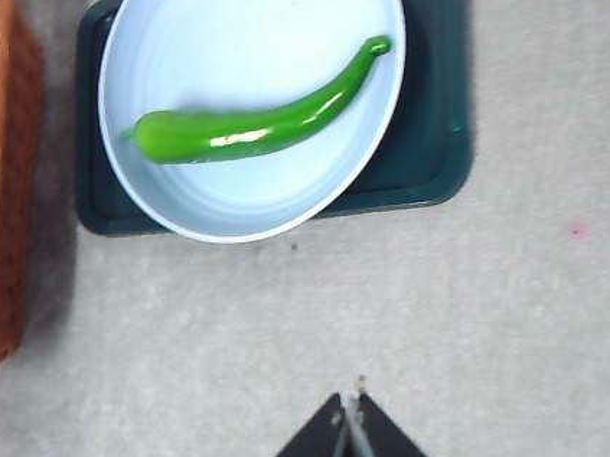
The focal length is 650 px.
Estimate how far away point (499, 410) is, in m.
0.339
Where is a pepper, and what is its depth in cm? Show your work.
Location: (254, 127)
Opposite edges: (143, 155), (363, 80)
Apparent size = sqrt((363 - 143)^2 + (155 - 80)^2) = 232 px
Actual size: about 13.8 cm
Depth = focal length * actual size / apparent size = 650 * 13.8 / 232 = 38.7 cm
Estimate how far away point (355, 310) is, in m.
0.373
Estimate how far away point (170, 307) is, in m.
0.418
